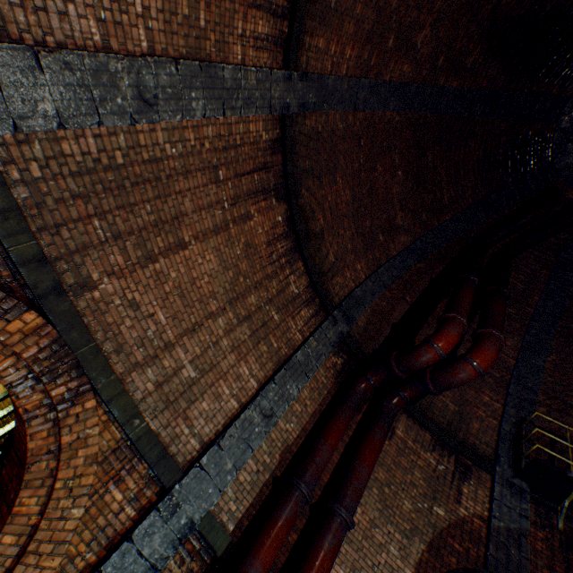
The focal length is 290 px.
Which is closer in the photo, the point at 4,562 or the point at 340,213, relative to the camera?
the point at 4,562

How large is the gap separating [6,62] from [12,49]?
0.40 ft

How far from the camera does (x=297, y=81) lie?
5.58 meters

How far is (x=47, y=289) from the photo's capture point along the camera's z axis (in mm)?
3281

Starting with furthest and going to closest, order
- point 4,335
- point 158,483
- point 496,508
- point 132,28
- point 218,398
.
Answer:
point 496,508
point 218,398
point 158,483
point 132,28
point 4,335

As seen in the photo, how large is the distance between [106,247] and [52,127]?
55.6 inches

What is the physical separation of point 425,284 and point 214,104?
27.5ft

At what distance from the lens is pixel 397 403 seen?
6.65 meters

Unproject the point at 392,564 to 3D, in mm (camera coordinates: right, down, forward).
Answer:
(1973, 5170, 5328)

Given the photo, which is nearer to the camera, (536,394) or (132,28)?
(132,28)

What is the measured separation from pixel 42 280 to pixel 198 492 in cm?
367

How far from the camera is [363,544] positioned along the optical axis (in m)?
5.39

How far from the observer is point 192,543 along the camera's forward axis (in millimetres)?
4266

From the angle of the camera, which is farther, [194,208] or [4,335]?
[194,208]

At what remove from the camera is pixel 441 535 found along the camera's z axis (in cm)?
584

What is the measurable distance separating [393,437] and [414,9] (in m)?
10.1

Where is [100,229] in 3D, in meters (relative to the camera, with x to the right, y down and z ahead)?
(-2.40, -0.73, 3.70)

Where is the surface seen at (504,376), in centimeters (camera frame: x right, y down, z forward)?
(659, 272, 866)

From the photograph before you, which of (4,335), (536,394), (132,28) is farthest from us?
(536,394)

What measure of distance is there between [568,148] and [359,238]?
6.93 metres

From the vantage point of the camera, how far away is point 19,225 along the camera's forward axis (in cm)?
297

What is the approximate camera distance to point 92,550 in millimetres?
3592

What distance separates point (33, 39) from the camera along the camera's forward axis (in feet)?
8.79
